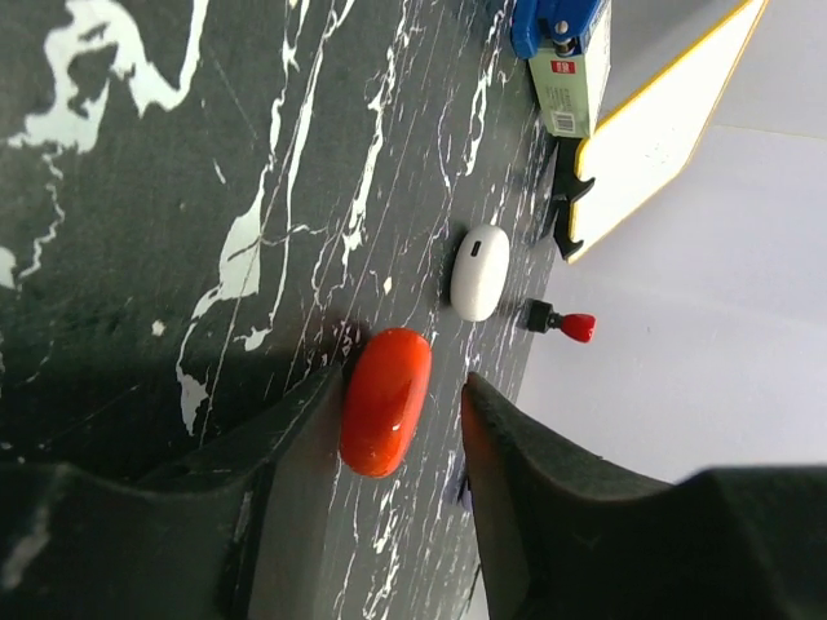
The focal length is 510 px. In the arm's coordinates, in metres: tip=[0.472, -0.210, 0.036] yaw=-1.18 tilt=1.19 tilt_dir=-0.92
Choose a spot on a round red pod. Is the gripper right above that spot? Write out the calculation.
Round red pod: at (385, 394)
Spot straight below the gripper: (398, 377)
Offset right in the image ≈ -0.006 m
Offset up in the image ≈ -0.001 m
Image right, in the arm's axes = (cos(yaw), sin(yaw)) = (cos(-1.18), sin(-1.18)) = (0.381, -0.925)
Image up, in the arm's axes = (-sin(yaw), cos(yaw)) = (0.925, 0.381)
Move = offset right × image right + offset up × image up = -0.006 × (0.381, -0.925) + (-0.001) × (0.925, 0.381) = (-0.003, 0.005) m
Goal = tip + move = (0.472, -0.210) + (-0.003, 0.005) = (0.469, -0.205) m
Distance to move = √((-0.003)² + 0.005²) = 0.006 m
Lined up (within 0.02 m)? 0.006 < 0.02, so yes
